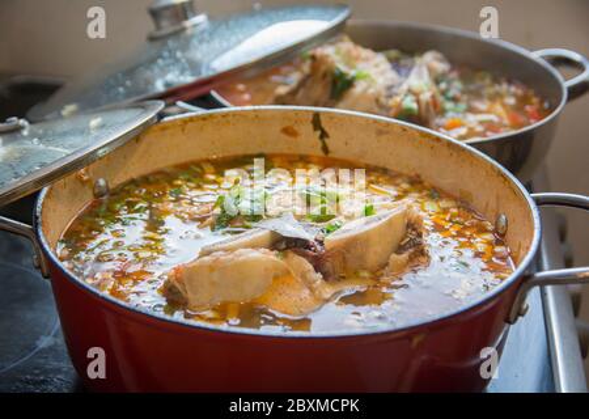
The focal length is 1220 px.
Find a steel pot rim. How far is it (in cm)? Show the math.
Position in the image: (325, 334)
Opposite edges: (54, 263), (537, 232)
Span in the image = sqrt((537 - 54)^2 + (263 - 232)^2) = 484 px
Actual span: about 26.5 cm
Depth = focal length * actual span / span in the image = 1220 * 26.5 / 484 = 66.8 cm
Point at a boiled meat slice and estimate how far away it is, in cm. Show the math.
Position in the image: (227, 276)
Opposite edges: (176, 287), (285, 265)
Span in the image = sqrt((285 - 176)^2 + (287 - 265)^2) = 111 px
Actual span: about 6.8 cm
Depth = focal length * actual span / span in the image = 1220 * 6.8 / 111 = 74.7 cm
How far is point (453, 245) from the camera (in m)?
0.826
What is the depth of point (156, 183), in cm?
90.0
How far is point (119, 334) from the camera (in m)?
0.687
